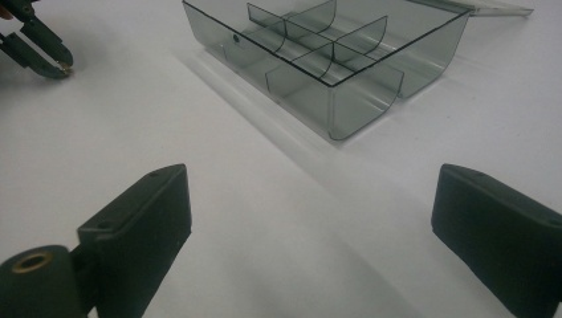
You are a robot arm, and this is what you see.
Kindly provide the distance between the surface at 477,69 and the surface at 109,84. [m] 0.298 m
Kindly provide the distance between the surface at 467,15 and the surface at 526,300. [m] 0.179 m
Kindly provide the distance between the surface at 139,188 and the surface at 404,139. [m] 0.150 m
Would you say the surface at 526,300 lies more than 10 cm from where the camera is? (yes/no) no
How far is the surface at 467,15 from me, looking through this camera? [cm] 18.0 cm
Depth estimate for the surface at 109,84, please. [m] 0.248 m
